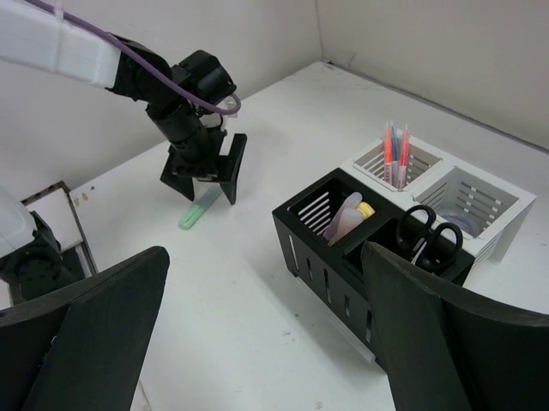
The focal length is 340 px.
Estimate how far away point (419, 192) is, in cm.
37.8
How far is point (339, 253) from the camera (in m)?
0.34
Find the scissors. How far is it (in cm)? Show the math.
Pixel: (420, 248)
Edge pixels: (399, 220), (455, 259)
Apparent span = sqrt((455 - 399)^2 + (259 - 220)^2) = 68 px
Real span: about 6.3 cm
Distance from the camera = focal length * real span / apparent span = 340 * 6.3 / 68 = 31.5 cm
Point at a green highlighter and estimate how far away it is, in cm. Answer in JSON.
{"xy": [210, 196], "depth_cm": 61.3}
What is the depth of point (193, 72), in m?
0.45
